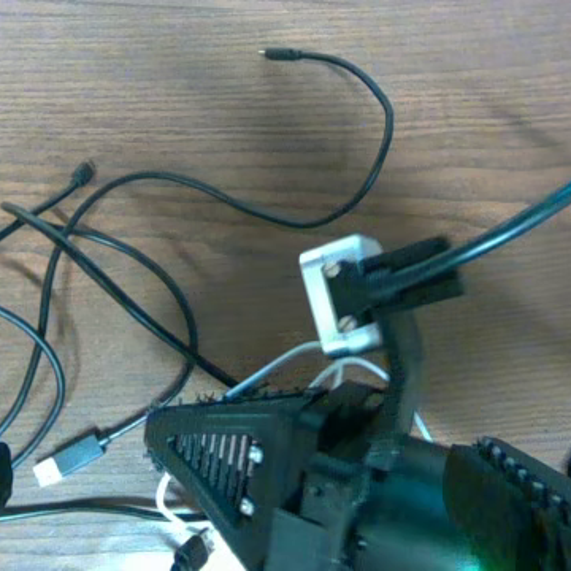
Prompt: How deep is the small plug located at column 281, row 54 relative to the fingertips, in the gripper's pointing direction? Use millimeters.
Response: Roughly 332 millimeters

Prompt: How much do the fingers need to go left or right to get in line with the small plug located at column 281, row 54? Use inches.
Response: Right 1.4 inches

